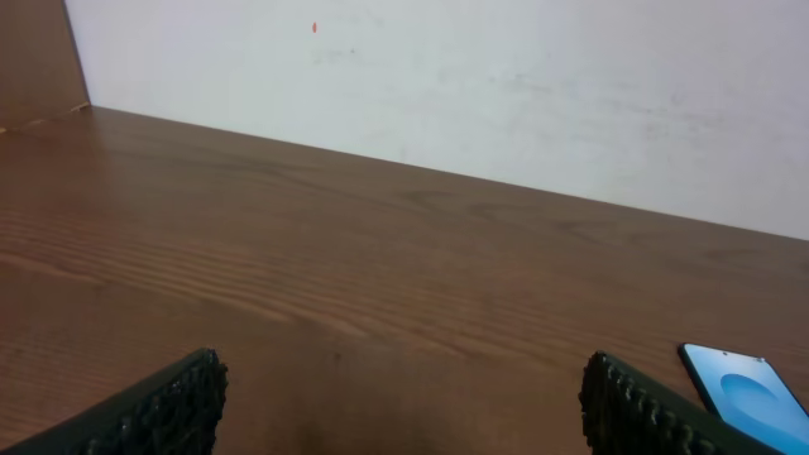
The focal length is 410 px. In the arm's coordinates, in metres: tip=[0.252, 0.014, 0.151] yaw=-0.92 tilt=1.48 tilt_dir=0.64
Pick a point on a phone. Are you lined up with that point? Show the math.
Phone: at (746, 393)
Where the gripper would land if lowered straight down: below the picture
Gap right in the picture ≈ 0.292 m
Gap up in the picture ≈ 0.142 m
Picture right, in the arm's axes = (cos(yaw), sin(yaw)) = (cos(-0.92), sin(-0.92)) = (0.606, -0.796)
Picture up, in the arm's axes = (-sin(yaw), cos(yaw)) = (0.796, 0.606)
Move = gap right × picture right + gap up × picture up = 0.292 × (0.606, -0.796) + 0.142 × (0.796, 0.606) = (0.290, -0.146) m
New position = tip + move = (0.252, 0.014) + (0.290, -0.146) = (0.542, -0.132) m
Distance to move = √(0.290² + (-0.146)²) = 0.325 m
Lined up (within 0.02 m)? 0.325 ≥ 0.02, so no
